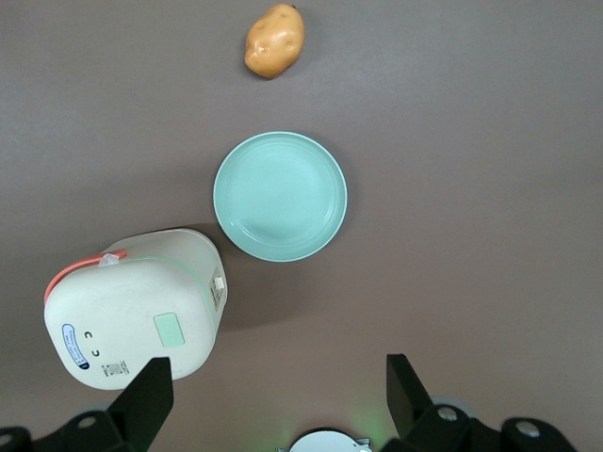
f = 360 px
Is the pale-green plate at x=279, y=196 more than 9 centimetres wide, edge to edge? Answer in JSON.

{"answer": true}

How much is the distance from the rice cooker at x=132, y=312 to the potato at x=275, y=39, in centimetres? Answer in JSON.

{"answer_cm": 37.3}

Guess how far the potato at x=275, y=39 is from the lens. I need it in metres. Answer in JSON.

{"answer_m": 0.454}

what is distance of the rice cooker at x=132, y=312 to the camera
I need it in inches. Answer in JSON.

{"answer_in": 16.3}

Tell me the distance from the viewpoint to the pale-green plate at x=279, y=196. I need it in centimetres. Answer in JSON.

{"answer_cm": 56.3}

